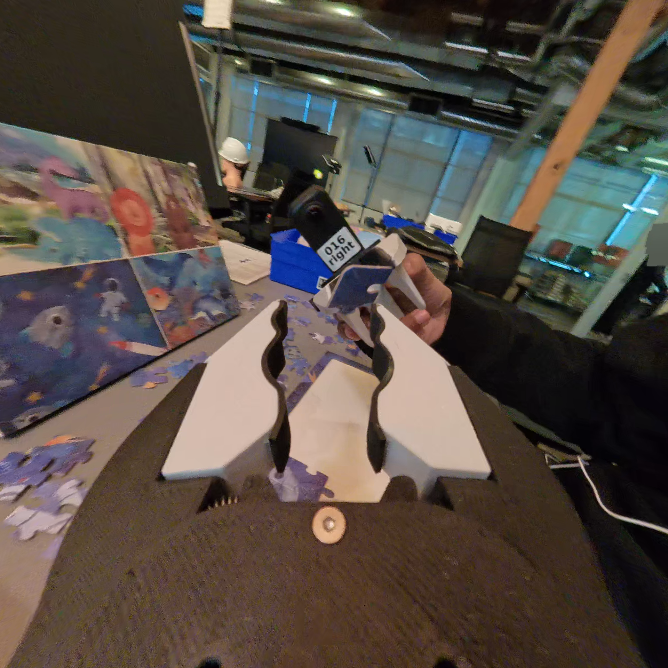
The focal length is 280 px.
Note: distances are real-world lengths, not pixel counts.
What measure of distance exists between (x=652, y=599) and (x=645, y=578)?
1.4 cm

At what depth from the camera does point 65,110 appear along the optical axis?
0.271 metres

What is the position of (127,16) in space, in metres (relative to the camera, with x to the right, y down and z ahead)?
(-0.245, -0.377, 0.332)

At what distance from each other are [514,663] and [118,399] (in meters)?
0.318

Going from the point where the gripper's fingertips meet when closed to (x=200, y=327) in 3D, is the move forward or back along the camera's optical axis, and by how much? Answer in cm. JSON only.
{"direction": "forward", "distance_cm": 22.9}

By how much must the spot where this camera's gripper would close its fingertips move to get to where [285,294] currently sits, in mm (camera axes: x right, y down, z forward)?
(-106, -72, 459)

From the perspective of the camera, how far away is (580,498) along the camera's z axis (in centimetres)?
29.0

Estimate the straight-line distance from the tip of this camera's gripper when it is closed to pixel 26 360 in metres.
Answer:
0.248

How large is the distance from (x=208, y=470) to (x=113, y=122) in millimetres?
428

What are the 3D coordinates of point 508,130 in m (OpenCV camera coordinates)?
(2.936, -3.427, 4.715)

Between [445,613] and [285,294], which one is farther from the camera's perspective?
[285,294]

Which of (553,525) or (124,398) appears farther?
(124,398)

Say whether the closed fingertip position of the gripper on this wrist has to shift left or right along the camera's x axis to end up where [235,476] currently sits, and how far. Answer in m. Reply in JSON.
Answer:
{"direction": "left", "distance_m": 0.022}

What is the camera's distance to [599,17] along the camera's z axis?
8.099 ft

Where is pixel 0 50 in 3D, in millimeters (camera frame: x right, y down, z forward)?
(-274, -232, 230)

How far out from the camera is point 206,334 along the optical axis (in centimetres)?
39.3

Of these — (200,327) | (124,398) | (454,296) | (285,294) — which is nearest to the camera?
(124,398)

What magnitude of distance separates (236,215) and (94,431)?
3.129m

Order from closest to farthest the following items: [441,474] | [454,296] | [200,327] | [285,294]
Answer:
[441,474], [454,296], [200,327], [285,294]

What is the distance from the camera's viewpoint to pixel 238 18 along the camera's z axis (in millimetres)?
3950

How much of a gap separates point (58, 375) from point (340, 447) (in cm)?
25.3

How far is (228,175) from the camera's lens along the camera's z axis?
8.778 feet

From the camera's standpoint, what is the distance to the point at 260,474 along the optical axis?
0.069m

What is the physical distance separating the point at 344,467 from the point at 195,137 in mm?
513

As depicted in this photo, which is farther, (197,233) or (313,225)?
(197,233)

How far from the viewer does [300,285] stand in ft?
2.145

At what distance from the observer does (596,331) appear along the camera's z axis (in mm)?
3931
